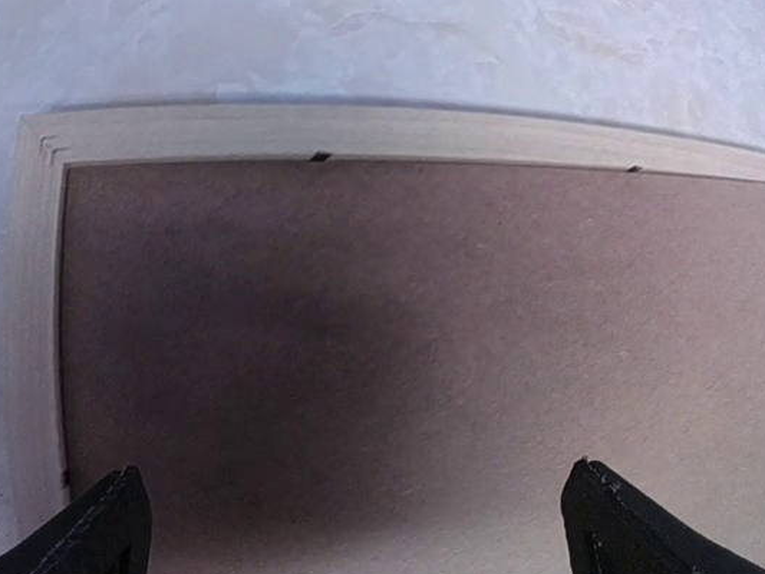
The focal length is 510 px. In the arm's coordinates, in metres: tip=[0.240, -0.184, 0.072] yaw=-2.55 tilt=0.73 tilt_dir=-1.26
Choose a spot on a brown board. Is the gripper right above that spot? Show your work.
Brown board: at (355, 365)
Where the gripper would land: (307, 454)
Error right in the picture ≈ 0.017 m
Error up in the picture ≈ 0.029 m
Picture right, in the arm's axes = (cos(yaw), sin(yaw)) = (cos(-2.55), sin(-2.55)) = (-0.830, -0.558)
Picture up, in the arm's axes = (-sin(yaw), cos(yaw)) = (0.558, -0.830)
Move = error right · picture right + error up · picture up = 0.017 · (-0.830, -0.558) + 0.029 · (0.558, -0.830) = (0.002, -0.034) m
New position = tip + move = (0.240, -0.184) + (0.002, -0.034) = (0.242, -0.218) m
Distance to move = √(0.002² + (-0.034)²) = 0.034 m
Lined up (within 0.02 m)? 0.034 ≥ 0.02, so no
